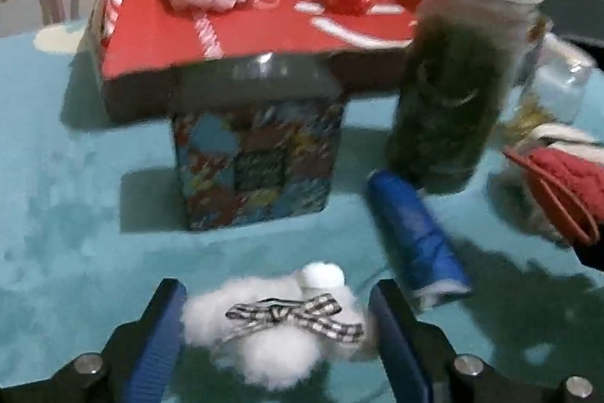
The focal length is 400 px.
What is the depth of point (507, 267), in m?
0.170
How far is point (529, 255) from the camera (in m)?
0.176
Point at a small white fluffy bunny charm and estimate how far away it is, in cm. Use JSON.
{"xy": [275, 329], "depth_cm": 10.6}
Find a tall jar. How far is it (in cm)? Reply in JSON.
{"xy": [480, 4], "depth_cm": 13.5}
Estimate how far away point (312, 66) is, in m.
0.163
